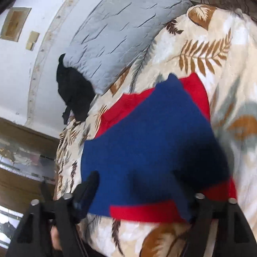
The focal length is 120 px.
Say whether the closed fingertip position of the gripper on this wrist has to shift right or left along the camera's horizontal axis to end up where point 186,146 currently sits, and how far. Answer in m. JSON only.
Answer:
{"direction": "right", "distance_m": 0.067}

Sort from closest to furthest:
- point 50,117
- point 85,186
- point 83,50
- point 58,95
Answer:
point 85,186 → point 83,50 → point 58,95 → point 50,117

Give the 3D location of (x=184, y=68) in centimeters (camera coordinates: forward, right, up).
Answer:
(21.3, 11.4, 12.7)

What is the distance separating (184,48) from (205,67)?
9.6 cm

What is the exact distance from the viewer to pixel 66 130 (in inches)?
33.57

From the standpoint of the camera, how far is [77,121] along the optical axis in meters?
0.701

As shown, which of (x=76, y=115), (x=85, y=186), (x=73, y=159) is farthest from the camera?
(x=76, y=115)

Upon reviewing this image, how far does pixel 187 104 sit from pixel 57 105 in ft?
4.116

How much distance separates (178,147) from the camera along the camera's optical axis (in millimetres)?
148

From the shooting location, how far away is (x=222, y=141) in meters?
0.111

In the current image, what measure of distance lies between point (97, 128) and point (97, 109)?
11.5cm

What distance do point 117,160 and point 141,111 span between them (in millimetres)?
110

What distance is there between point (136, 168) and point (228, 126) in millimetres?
151

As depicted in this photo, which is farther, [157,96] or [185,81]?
[157,96]

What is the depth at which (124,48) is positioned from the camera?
35.9cm

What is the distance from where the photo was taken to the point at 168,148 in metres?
0.160

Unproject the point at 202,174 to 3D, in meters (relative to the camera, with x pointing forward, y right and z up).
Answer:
(0.110, 0.082, -0.049)

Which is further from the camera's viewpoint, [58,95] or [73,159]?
[58,95]

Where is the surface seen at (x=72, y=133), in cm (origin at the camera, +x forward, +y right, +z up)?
(73.8, -36.4, -2.9)

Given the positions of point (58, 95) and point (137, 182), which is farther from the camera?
point (58, 95)

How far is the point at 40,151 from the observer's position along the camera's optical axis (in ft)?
3.786

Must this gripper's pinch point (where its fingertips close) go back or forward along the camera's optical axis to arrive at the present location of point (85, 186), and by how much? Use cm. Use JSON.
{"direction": "back", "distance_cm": 4.0}

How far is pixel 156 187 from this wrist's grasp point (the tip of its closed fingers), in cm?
5.2

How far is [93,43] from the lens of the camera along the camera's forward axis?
398 millimetres

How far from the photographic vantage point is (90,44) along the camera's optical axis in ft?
1.322

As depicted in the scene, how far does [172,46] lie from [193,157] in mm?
292

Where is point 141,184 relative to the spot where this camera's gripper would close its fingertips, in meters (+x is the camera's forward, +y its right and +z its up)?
(0.044, 0.014, -0.038)
